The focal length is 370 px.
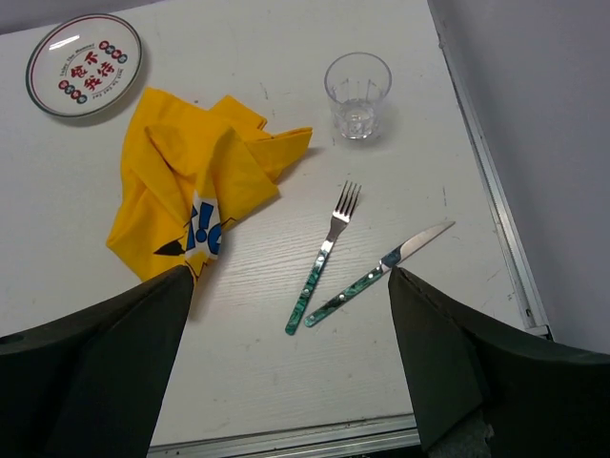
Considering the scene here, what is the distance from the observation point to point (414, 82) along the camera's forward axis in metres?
0.554

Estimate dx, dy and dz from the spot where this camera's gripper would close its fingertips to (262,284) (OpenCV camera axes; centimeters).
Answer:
(-5.0, 5.0, 34.7)

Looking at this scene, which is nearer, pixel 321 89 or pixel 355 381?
pixel 355 381

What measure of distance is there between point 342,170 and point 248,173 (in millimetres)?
133

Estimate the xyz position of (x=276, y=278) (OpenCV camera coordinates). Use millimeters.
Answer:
(-38, 57, 497)

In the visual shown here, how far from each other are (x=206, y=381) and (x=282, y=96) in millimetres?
418

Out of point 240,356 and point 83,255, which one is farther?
point 83,255

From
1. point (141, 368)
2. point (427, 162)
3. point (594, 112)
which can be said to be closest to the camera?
point (141, 368)

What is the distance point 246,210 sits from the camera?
1.686ft

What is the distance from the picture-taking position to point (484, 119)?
0.534 metres

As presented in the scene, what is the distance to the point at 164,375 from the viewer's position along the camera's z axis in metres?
0.123

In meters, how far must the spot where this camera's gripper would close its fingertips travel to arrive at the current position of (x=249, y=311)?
0.356

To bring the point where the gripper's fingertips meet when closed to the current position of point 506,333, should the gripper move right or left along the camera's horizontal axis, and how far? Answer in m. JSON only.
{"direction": "right", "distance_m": 0.052}

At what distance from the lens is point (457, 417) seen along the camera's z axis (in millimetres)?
85

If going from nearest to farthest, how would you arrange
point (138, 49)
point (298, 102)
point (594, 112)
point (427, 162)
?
point (594, 112) → point (427, 162) → point (298, 102) → point (138, 49)

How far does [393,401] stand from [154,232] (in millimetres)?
379

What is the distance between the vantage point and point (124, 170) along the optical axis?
0.535 meters

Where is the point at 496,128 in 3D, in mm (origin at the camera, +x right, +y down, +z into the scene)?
(267, -149, 518)

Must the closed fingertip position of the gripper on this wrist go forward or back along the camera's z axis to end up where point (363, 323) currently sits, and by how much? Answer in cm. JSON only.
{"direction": "forward", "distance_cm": 32.2}

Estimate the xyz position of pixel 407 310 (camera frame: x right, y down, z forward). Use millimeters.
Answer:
(35, 26, 126)

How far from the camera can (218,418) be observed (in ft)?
1.504

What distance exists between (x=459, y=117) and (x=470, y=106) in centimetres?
2.8

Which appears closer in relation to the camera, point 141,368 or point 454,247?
point 141,368

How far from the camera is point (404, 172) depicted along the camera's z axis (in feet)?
1.700

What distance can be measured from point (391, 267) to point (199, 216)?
0.825 feet

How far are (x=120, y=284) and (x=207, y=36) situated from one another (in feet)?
1.387

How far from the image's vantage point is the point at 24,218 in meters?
0.558
